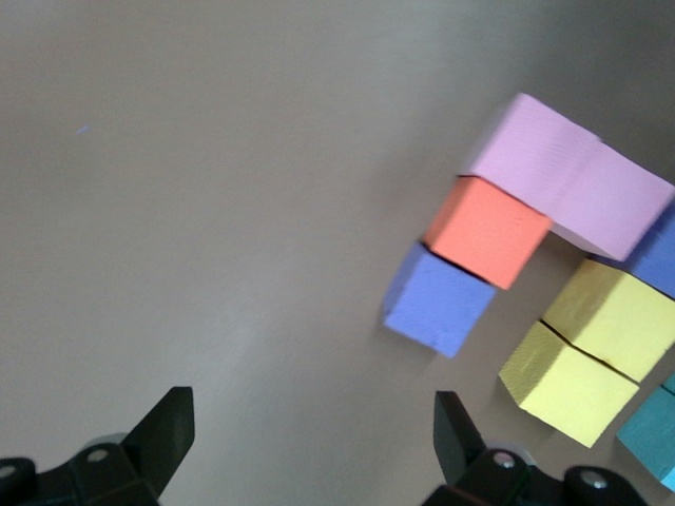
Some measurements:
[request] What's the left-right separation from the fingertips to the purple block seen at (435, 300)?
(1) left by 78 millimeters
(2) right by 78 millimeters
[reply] (2) right by 78 millimeters
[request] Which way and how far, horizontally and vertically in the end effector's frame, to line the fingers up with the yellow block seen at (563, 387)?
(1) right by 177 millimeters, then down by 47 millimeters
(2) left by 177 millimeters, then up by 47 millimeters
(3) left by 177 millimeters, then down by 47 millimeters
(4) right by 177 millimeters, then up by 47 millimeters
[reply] (1) right by 177 millimeters, then down by 47 millimeters
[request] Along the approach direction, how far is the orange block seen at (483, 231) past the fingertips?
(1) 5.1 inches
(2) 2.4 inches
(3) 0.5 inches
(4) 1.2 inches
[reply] (1) 5.1 inches
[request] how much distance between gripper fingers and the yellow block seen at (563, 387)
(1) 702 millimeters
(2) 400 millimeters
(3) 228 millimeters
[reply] (3) 228 millimeters
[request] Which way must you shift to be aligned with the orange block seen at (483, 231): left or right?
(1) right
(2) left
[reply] (1) right
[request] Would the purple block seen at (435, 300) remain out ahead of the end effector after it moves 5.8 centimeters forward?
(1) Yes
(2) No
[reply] (1) Yes
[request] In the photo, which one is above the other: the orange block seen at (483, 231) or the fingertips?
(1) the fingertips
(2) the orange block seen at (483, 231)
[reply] (2) the orange block seen at (483, 231)
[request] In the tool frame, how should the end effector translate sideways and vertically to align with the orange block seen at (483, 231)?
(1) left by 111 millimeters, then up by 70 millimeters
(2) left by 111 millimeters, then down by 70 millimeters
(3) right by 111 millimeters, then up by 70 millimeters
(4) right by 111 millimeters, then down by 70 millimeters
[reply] (3) right by 111 millimeters, then up by 70 millimeters
